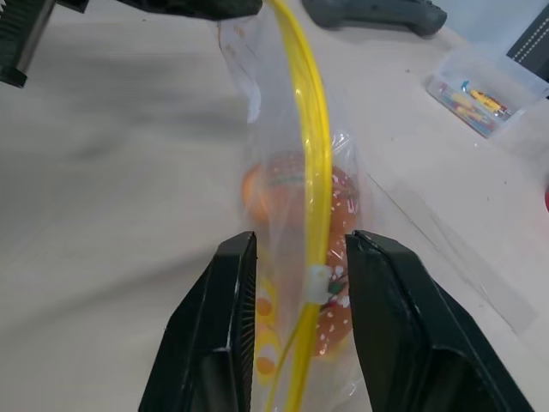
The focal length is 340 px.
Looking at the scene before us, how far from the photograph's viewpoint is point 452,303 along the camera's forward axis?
0.209 ft

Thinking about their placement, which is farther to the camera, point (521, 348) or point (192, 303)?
point (521, 348)

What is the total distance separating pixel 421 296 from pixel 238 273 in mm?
36

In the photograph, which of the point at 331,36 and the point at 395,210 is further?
the point at 331,36

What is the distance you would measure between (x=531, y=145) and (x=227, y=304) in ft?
1.436

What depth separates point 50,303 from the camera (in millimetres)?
151

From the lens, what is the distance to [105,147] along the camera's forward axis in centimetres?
20.9

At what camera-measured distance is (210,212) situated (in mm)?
202

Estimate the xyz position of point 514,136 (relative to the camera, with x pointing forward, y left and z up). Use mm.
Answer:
(375, -273, 80)

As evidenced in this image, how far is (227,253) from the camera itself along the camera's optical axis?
0.078 meters

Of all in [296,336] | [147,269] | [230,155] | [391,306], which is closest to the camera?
[391,306]

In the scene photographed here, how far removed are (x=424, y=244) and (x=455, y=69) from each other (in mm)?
284

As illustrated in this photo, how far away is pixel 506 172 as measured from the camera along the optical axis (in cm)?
32.8

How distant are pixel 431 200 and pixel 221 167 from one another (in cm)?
16.7

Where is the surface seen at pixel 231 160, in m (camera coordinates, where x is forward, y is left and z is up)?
(0.230, 0.028, 0.032)

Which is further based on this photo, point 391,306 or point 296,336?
point 296,336

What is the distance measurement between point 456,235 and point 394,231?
5.5 cm

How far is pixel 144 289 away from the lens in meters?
0.166

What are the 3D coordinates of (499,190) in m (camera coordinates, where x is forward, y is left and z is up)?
(0.304, -0.207, 0.014)

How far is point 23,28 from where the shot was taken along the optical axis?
0.398ft

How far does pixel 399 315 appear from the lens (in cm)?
6.3

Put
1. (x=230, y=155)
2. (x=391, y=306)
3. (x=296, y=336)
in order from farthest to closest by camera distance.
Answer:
(x=230, y=155), (x=296, y=336), (x=391, y=306)

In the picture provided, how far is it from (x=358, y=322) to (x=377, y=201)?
0.179 m
